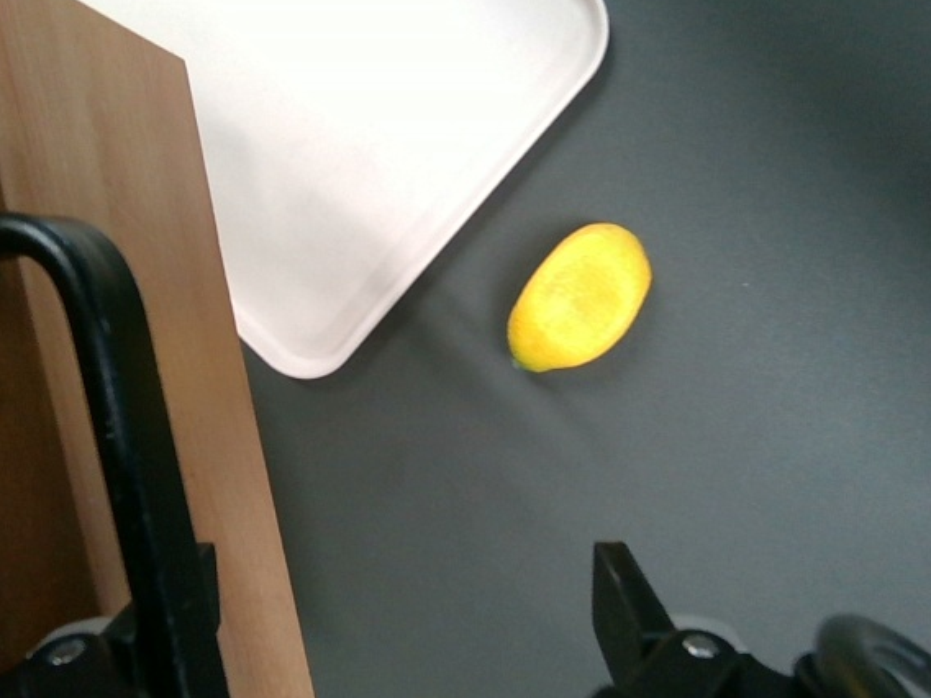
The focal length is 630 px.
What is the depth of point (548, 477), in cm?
36.5
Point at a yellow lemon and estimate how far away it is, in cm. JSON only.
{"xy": [584, 295], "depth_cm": 30.9}
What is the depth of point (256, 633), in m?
0.187
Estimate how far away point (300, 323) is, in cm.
37.7
